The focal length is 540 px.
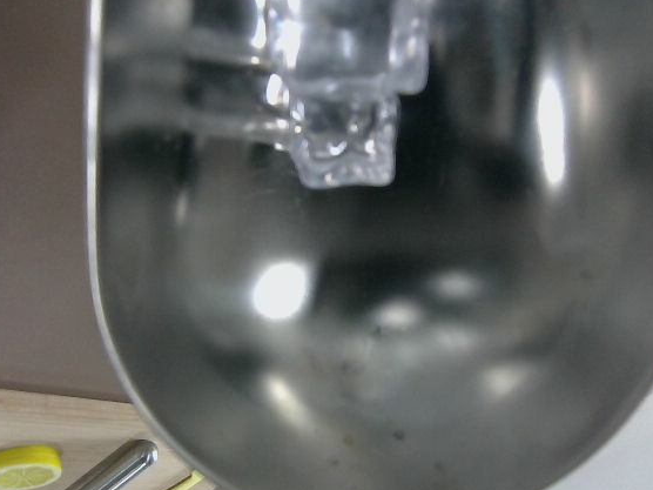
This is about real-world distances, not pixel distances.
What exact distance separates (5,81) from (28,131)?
27mm

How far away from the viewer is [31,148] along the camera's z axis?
264mm

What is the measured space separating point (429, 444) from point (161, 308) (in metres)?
0.102

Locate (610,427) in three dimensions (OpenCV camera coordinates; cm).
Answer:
(10.4, 6.7, 19.6)

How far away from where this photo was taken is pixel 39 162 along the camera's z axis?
0.891 ft

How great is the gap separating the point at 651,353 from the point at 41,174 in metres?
0.287

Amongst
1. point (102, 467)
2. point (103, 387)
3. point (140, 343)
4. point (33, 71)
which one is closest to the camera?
point (140, 343)

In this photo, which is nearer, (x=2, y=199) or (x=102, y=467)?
(x=2, y=199)

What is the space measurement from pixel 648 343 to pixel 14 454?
1.539 feet

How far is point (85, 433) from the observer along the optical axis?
462 mm

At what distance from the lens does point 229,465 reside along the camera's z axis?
0.523 ft

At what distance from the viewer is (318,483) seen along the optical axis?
165 millimetres

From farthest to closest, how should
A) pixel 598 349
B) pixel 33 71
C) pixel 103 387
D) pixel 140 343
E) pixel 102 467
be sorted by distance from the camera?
pixel 102 467, pixel 103 387, pixel 33 71, pixel 598 349, pixel 140 343

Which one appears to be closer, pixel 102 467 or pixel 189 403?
pixel 189 403

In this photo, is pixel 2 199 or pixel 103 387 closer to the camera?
pixel 2 199

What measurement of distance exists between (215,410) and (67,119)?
0.545 feet

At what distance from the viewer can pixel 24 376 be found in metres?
0.405

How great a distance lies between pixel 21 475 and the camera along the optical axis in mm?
453

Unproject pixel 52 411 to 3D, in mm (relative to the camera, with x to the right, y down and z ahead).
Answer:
(-216, 132, 426)

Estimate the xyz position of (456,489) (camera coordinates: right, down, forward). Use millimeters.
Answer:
(42, 80, 175)

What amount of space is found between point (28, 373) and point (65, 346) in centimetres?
4.3

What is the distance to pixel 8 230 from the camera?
0.978 feet

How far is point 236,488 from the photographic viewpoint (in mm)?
154
